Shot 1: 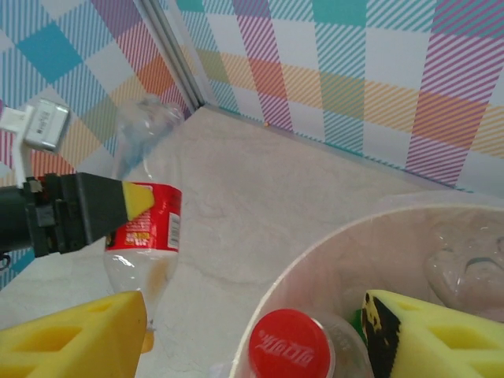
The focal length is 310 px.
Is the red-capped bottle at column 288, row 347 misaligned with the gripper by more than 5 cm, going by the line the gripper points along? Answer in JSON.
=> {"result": false}
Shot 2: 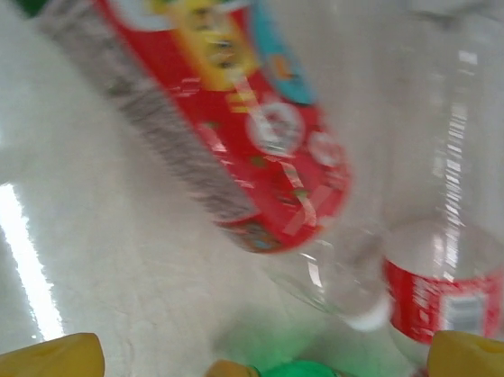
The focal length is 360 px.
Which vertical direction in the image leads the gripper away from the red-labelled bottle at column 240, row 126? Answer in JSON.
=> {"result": "down"}
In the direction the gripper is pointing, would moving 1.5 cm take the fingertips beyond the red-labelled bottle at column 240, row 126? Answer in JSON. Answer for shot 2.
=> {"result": false}
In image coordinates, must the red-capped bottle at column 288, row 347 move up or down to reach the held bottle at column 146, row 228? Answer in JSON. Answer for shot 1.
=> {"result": "up"}
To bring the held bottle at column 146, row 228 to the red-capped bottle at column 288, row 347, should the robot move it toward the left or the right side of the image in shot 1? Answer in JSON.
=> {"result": "right"}
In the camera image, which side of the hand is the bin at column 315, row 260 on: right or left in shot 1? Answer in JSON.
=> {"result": "right"}
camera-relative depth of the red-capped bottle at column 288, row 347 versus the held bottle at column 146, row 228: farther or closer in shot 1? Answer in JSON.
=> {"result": "closer"}
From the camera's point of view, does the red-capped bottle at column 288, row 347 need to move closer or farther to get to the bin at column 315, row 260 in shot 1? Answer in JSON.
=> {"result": "farther"}
